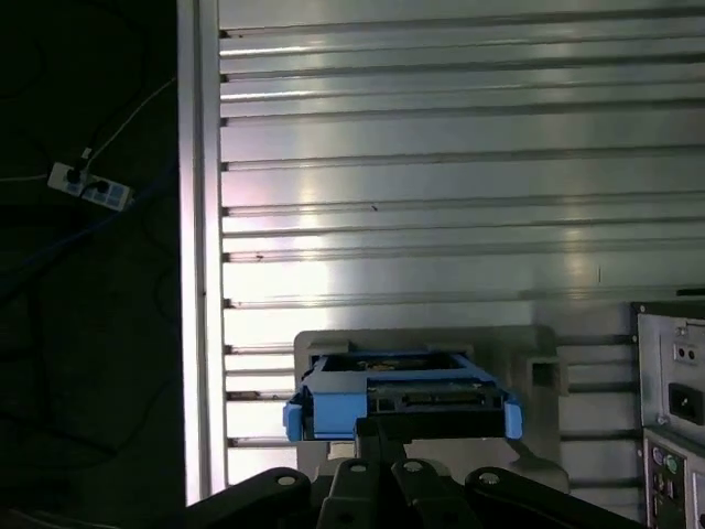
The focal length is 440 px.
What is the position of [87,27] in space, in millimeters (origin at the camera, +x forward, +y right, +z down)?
(1263, -770, -714)

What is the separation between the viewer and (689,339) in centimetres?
31.9

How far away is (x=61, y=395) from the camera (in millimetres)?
1220

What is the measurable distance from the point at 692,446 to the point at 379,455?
0.982 ft

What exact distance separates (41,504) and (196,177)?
1333 millimetres

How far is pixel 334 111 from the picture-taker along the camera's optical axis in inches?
15.05

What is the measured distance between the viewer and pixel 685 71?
14.60 inches

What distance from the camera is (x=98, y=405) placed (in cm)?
121.5

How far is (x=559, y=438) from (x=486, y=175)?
0.749ft

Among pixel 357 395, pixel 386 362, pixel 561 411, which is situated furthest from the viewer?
pixel 561 411

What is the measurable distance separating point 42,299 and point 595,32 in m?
1.413

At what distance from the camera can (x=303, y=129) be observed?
1.255 ft

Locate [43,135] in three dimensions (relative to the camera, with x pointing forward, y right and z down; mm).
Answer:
(1257, -895, -396)

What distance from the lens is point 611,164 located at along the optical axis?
1.215 feet

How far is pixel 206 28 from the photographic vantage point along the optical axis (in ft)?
1.272

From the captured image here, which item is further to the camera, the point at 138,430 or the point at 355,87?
the point at 138,430

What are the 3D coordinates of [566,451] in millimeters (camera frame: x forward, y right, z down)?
(363, 182, 151)

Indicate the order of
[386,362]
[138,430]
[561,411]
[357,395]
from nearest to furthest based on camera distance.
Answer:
1. [357,395]
2. [386,362]
3. [561,411]
4. [138,430]

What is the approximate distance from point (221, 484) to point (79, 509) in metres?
1.170

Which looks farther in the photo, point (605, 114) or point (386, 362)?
point (605, 114)

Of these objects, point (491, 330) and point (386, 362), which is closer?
point (386, 362)

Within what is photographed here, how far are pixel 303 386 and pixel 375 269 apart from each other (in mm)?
160

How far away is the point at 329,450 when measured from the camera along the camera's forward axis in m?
0.361
